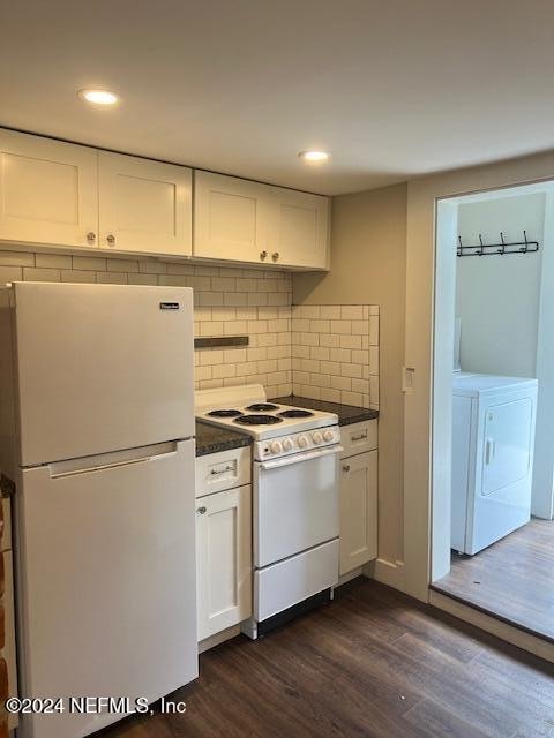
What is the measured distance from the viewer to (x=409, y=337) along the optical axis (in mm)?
2695

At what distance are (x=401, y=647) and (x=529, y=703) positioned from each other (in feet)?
1.76

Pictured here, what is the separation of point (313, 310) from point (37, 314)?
1865mm

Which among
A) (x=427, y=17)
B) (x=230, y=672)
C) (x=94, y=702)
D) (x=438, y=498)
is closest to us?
(x=427, y=17)

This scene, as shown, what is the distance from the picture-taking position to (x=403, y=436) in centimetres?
277

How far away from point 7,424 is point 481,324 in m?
3.21

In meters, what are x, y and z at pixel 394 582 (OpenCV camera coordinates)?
(0.64, 1.17, 2.87)

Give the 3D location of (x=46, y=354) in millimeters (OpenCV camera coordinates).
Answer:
(-716, -45, 1641)

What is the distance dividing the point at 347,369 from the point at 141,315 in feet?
4.87

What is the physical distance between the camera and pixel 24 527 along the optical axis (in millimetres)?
1644

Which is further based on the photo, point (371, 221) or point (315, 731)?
point (371, 221)

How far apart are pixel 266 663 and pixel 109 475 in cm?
114

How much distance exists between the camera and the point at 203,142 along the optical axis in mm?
2076

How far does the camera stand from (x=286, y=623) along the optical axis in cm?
256

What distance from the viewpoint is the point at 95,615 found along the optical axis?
1.79 meters

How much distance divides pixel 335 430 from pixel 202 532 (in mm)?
828

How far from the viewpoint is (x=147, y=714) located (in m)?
1.98

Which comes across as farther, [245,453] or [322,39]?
[245,453]

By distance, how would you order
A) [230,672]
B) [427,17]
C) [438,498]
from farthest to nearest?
[438,498]
[230,672]
[427,17]

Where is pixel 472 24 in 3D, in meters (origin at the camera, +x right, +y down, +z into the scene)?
(0.46, -0.80, 1.23)

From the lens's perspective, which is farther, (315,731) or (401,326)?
(401,326)

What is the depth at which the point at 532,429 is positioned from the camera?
344cm

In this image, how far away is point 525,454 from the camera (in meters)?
3.37
